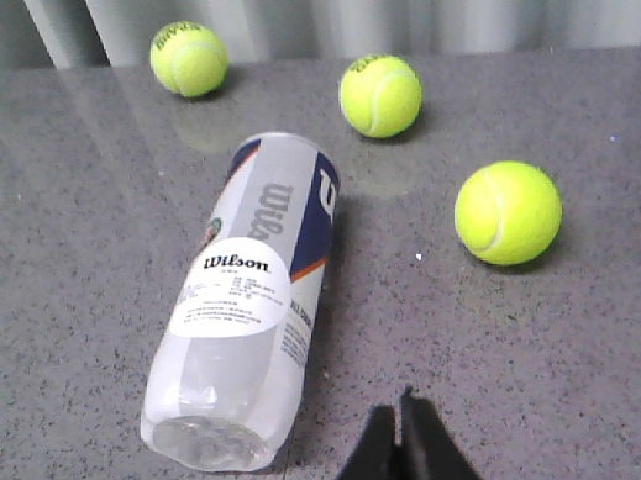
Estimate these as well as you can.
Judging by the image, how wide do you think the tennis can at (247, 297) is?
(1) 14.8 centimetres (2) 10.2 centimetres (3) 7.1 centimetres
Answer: 3
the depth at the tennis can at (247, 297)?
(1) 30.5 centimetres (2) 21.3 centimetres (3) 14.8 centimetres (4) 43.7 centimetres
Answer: 1
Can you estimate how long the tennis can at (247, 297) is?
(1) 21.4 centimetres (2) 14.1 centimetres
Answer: 1
